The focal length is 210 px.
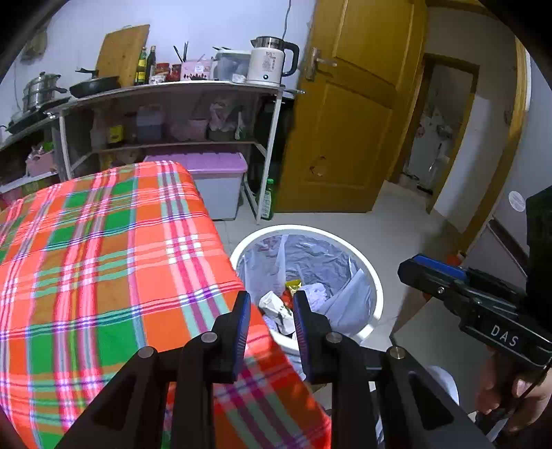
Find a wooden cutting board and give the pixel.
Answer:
[122,54]

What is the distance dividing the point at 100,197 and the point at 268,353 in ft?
1.266

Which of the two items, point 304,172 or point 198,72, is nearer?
point 198,72

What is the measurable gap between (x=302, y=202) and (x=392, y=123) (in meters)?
0.831

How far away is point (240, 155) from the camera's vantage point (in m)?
1.082

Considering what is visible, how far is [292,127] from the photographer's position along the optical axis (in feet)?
3.157

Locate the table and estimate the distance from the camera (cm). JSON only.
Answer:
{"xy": [104, 263], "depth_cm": 19.5}

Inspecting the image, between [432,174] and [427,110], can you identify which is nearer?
[427,110]

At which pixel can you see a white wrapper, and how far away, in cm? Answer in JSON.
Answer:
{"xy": [274, 304], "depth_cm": 40.3}

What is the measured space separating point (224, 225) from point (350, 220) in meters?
0.860

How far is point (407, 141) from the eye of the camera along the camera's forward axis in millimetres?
2109

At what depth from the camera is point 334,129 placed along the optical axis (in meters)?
1.023

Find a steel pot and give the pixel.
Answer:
(36,92)

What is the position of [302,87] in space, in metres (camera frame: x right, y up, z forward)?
(0.140, 0.741, 0.823)

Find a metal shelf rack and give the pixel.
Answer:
[179, 90]

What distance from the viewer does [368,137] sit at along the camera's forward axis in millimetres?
1107

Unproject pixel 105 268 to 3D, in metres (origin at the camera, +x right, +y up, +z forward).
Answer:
(-0.198, -0.032, 0.190)

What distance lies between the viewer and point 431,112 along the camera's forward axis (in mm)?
1912

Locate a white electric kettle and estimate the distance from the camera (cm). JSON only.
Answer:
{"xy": [269, 66], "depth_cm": 63.2}

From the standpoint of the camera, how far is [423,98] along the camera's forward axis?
5.654 ft

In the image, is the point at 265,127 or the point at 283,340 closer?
the point at 283,340

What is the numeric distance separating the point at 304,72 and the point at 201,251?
3.331 feet

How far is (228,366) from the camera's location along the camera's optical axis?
0.068 m
